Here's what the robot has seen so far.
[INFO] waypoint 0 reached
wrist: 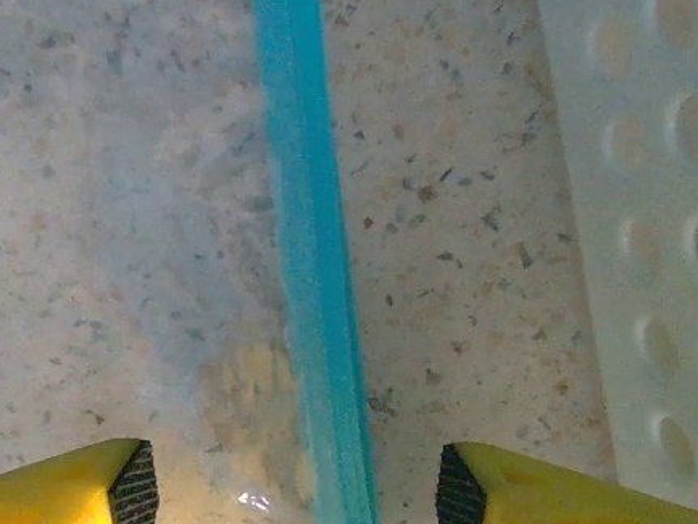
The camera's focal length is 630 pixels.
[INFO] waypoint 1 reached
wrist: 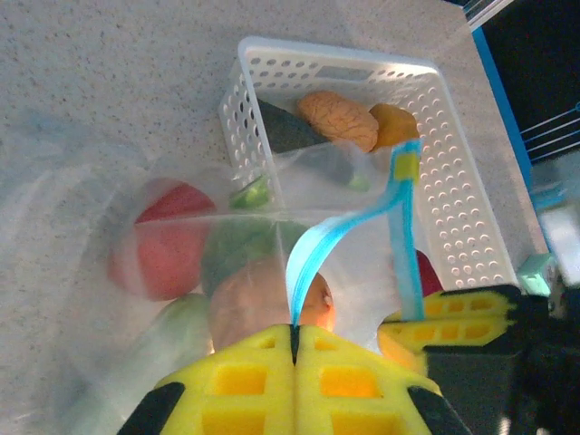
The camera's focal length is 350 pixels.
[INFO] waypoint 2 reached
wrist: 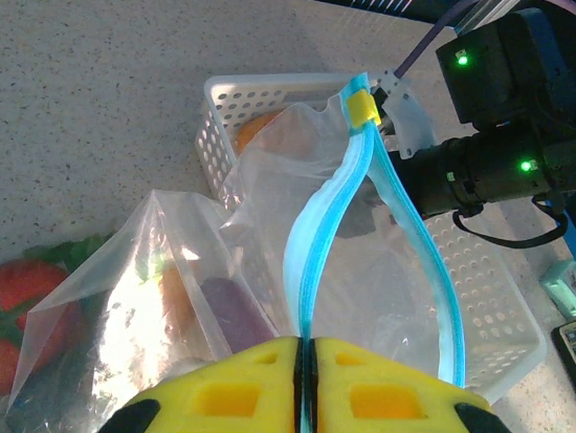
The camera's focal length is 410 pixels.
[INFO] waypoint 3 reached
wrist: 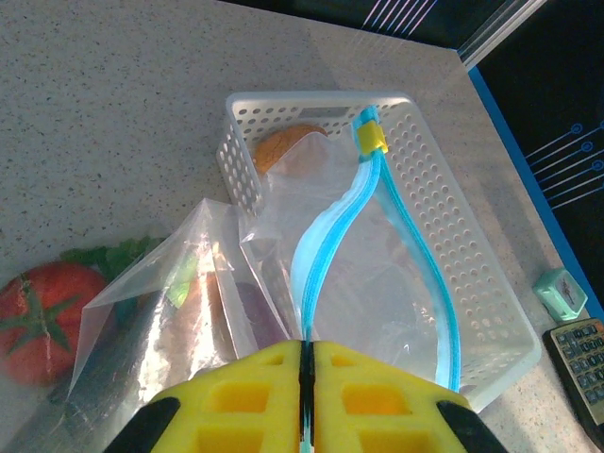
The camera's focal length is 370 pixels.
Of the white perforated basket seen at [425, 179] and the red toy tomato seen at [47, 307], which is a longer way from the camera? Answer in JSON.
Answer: {"answer": "white perforated basket"}
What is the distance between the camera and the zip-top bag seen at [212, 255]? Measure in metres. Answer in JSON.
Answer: {"answer_m": 0.35}
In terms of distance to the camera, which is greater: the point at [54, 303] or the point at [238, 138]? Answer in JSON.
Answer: {"answer": "point at [238, 138]"}
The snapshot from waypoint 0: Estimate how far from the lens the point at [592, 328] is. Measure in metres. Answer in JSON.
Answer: {"answer_m": 0.12}
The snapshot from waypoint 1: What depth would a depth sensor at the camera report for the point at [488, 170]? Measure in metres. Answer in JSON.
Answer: {"answer_m": 0.55}
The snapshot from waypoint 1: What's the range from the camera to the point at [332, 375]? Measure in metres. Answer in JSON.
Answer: {"answer_m": 0.07}
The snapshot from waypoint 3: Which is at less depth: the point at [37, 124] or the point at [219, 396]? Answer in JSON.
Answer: {"answer": "point at [219, 396]"}
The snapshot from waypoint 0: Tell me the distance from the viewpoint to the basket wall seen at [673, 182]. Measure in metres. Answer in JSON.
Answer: {"answer_m": 0.08}
